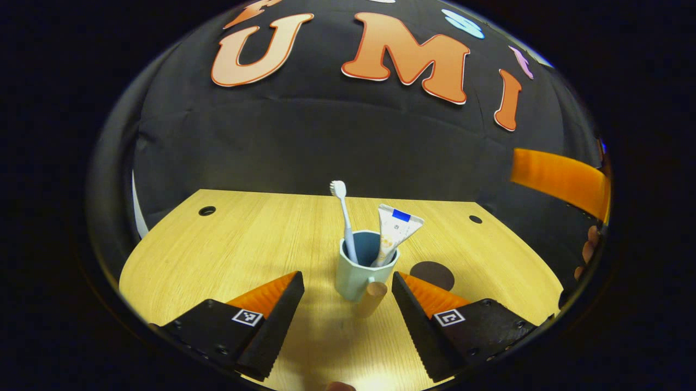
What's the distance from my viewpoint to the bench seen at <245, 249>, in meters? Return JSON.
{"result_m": 0.332}
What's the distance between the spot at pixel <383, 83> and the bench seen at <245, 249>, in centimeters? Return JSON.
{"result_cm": 62.7}
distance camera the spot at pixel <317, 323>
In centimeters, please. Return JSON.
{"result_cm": 19.9}
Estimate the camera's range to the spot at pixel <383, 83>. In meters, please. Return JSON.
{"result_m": 0.415}
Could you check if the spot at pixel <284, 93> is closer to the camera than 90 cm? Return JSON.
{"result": true}
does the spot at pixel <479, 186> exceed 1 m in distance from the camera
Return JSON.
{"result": false}
